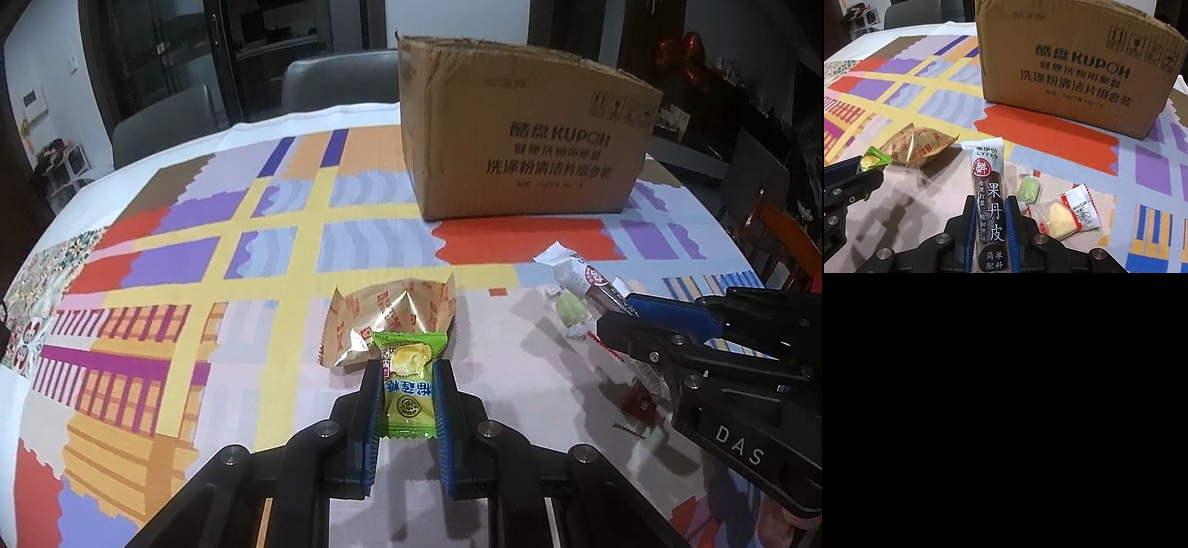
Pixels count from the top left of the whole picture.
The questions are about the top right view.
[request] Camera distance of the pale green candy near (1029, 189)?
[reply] about 17.9 cm
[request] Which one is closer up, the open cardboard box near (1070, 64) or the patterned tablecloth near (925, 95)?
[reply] the open cardboard box
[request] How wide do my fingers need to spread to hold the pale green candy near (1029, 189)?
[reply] about 1.9 cm
